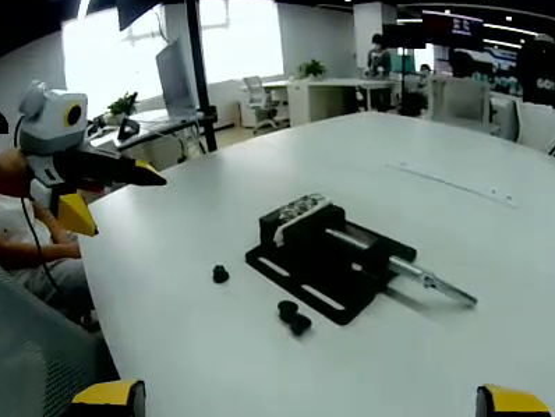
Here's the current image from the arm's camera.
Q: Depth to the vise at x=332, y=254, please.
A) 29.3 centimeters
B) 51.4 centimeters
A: A
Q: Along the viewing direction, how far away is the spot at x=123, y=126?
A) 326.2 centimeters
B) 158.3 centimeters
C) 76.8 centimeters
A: C
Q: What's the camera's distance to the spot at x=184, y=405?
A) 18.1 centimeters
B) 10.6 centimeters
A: A
